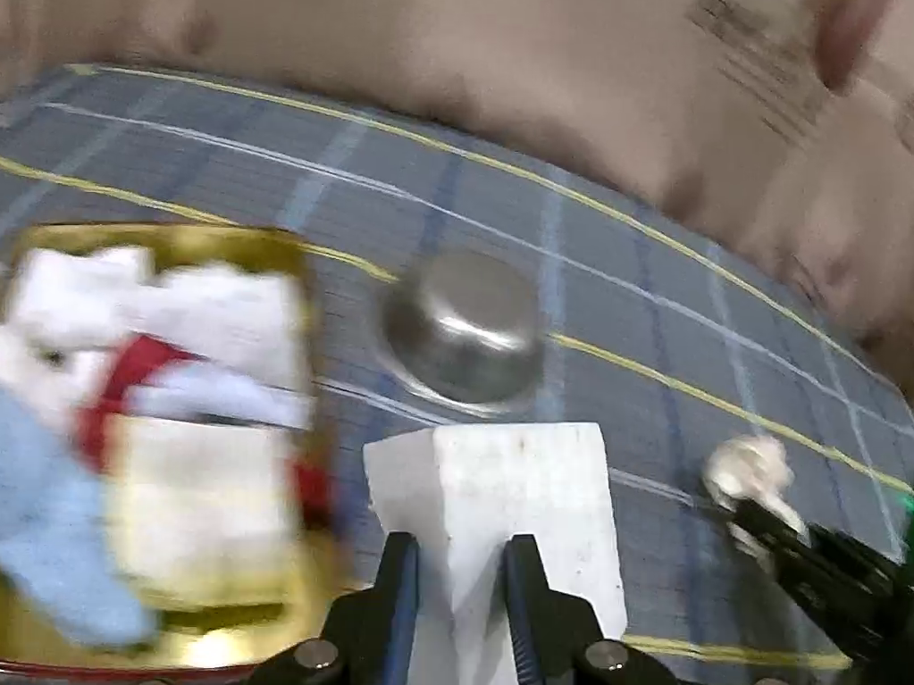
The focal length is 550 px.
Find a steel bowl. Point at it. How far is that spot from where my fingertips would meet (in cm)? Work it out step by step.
Where the fingertips would meet: pixel (457, 544), depth ≈ 13.1 cm
Steel bowl: pixel (460, 322), depth ≈ 31.8 cm
Ahead = object depth - fingertip depth = 31.8 - 13.1 = 18.7 cm
Right of the fingertips ≈ 0.2 cm
Down from the fingertips ≈ -8.1 cm
Distance = √(ahead² + right² + down²) = √(18.7² + 0.2² + (-8.1)²) = 20.4 cm
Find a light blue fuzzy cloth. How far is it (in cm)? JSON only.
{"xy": [9, 488], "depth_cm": 15.1}
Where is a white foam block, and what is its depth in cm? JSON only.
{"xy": [465, 488], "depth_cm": 12.6}
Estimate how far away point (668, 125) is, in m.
0.50
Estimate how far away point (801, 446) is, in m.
0.45
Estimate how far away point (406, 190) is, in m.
0.45
